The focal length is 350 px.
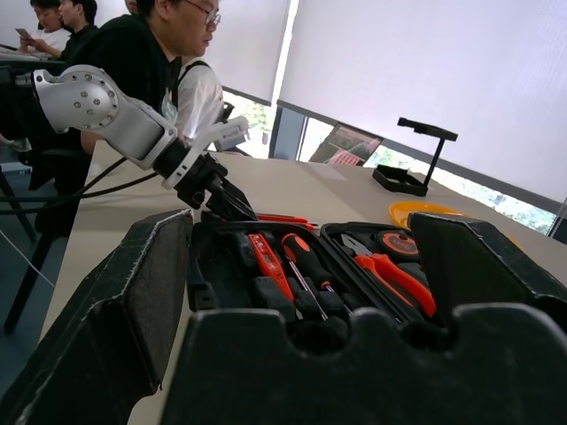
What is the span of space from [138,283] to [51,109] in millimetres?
336

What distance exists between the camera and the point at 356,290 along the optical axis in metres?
0.31

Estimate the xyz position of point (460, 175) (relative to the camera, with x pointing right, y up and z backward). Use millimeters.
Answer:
(495, 88, -976)

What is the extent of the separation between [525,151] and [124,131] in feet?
3.02

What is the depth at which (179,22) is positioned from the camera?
0.88 m

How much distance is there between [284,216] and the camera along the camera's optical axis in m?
0.46

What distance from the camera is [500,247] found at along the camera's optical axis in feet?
0.23

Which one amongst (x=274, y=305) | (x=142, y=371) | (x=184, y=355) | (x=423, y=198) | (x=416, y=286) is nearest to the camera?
(x=184, y=355)

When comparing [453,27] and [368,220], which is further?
[453,27]

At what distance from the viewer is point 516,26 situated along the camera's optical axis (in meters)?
0.88

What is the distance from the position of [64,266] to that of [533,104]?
102.0cm

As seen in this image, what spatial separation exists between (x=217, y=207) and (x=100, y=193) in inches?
5.68

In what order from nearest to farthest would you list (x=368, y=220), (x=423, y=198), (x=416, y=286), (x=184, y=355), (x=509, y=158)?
1. (x=184, y=355)
2. (x=416, y=286)
3. (x=368, y=220)
4. (x=423, y=198)
5. (x=509, y=158)

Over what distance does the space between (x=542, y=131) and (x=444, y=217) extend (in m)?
0.97

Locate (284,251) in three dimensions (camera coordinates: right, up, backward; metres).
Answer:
(0.003, -0.045, -0.367)

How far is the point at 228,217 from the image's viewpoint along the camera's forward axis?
405 millimetres

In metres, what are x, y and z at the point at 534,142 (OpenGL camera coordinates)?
(0.613, 0.156, -0.852)

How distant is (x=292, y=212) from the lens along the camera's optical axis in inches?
20.27

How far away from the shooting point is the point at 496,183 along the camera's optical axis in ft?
2.95

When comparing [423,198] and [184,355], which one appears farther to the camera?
[423,198]

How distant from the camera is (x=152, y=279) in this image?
6.9cm

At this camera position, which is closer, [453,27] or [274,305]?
[274,305]

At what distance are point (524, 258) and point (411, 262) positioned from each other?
338 mm
